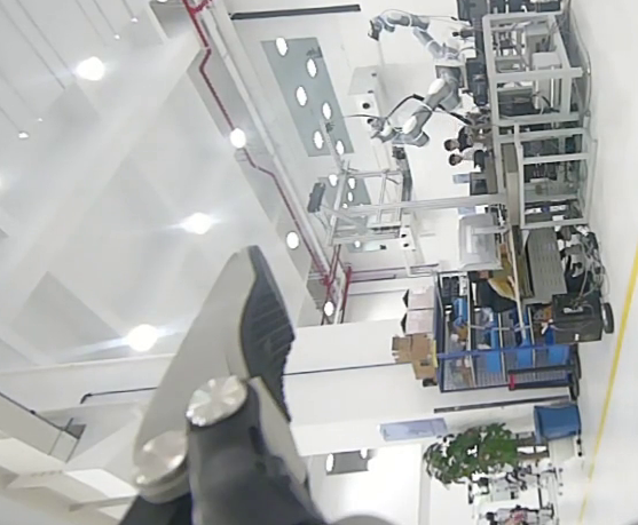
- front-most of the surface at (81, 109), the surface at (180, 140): The surface at (81, 109)
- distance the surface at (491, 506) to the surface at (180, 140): 5.73 metres
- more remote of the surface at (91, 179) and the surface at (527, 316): The surface at (91, 179)
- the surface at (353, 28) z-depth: 6.32 metres
